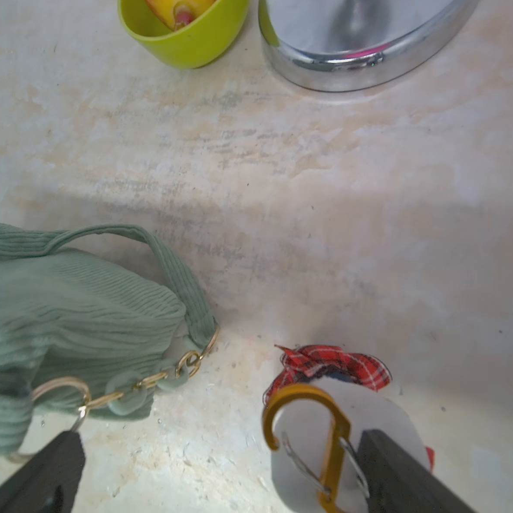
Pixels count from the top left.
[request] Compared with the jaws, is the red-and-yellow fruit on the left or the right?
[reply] Left.
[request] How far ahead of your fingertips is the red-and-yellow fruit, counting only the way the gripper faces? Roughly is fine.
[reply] 21 cm.
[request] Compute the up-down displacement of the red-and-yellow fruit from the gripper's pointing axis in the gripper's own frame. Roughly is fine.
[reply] Up 15 cm.
